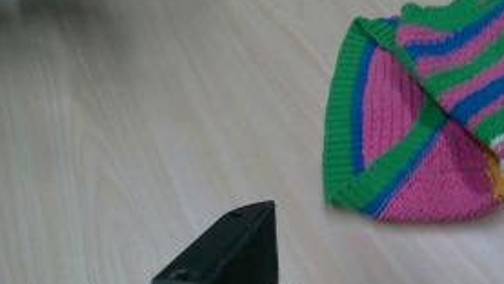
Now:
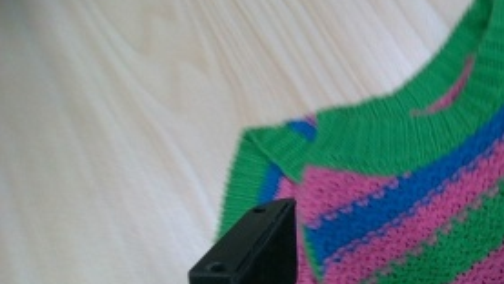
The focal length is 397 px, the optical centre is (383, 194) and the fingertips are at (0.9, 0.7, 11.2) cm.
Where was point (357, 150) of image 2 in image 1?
[427, 22]
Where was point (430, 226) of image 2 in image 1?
[475, 50]
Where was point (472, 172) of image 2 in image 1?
[498, 19]
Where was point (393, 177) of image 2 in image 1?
[451, 31]
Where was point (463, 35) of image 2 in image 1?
out of view
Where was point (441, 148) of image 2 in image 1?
[478, 15]
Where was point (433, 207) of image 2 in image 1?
[476, 41]
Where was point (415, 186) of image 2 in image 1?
[465, 34]
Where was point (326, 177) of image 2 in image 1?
[413, 28]
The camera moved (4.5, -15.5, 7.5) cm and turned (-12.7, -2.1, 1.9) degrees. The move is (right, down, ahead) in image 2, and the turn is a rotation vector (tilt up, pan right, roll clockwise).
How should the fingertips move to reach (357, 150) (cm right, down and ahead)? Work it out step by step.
Match in image 1: (427, 22)
Lens distortion: small
Corrected for the turn = (427, 22) rotated by (12.7, 2.1, -1.9) degrees = (441, -99)
Parallax in y = -99 - 150 = -249 px
Pixels from centre = -99 - 194 = -293 px
Depth = (focal length · move down - pixels from centre · move ahead) / parallax = (397 · (-15.5) - (-293) · 7.5) / (-249) = (-6153.5 - (-2197.5)) / (-249) = -3956 / (-249) = 15.9 cm
Right of the camera = (x - centre x) · depth / focal length = (357 - 383) · 15.9 / 397 = -1.0 cm
Down from the camera = (y - centre y) · depth / focal length = (150 - 194) · 15.9 / 397 = -1.8 cm
Offset = (right, down, depth) - fingertips = (-1.0, -1.8, 15.9) - (0.9, 0.7, 11.2) = (-1.9, -2.5, 4.7) cm
Between the fingers? no
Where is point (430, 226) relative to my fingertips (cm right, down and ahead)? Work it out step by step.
Match in image 1: (475, 50)
Lens distortion: small
Corrected for the turn = (475, 50) rotated by (12.7, 2.1, -1.9) degrees = (495, -66)
Parallax in y = -66 - 226 = -292 px
Pixels from centre = -66 - 194 = -260 px
Depth = (focal length · move down - pixels from centre · move ahead) / parallax = (397 · (-15.5) - (-260) · 7.5) / (-292) = (-6153.5 - (-1950)) / (-292) = -4203.5 / (-292) = 14.4 cm
Right of the camera = (x - centre x) · depth / focal length = (430 - 383) · 14.4 / 397 = 1.7 cm
Down from the camera = (y - centre y) · depth / focal length = (226 - 194) · 14.4 / 397 = 1.2 cm
Offset = (right, down, depth) - fingertips = (1.7, 1.2, 14.4) - (0.9, 0.7, 11.2) = (0.8, 0.5, 3.2) cm
Between the fingers? no
